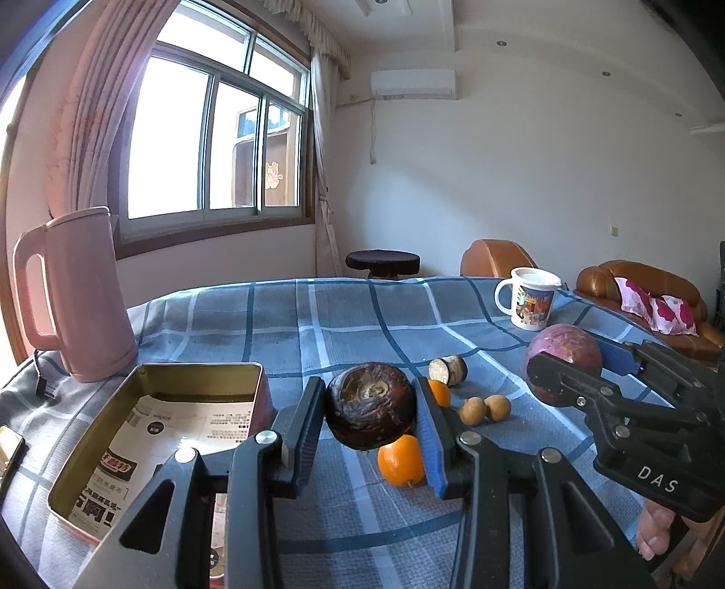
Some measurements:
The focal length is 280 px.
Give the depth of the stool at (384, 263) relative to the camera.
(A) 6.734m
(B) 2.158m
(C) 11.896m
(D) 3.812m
(B)

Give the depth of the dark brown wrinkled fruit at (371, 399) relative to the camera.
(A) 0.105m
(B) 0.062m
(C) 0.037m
(A)

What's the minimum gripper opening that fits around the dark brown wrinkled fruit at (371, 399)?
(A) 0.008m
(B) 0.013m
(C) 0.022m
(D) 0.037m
(D)

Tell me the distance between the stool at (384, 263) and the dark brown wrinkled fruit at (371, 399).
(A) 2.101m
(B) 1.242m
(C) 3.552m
(A)

